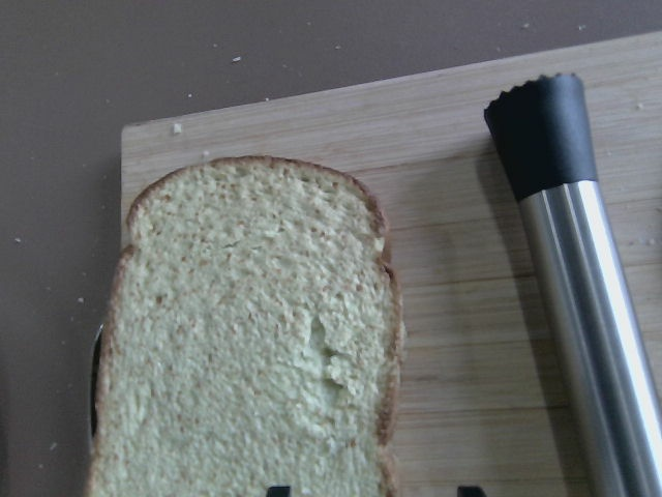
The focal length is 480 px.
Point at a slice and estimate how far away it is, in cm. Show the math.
Position in the image: (253, 331)
Edges: (107, 323), (401, 338)
Apparent span = √((401 - 107)² + (338 - 323)²) = 294 px
Physical span ≈ 10.9 cm
Depth = focal length · physical span / apparent span = 480 · 10.9 / 294 = 17.8 cm
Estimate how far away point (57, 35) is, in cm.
25.8
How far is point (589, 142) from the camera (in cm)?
15.1
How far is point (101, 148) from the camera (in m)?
0.24
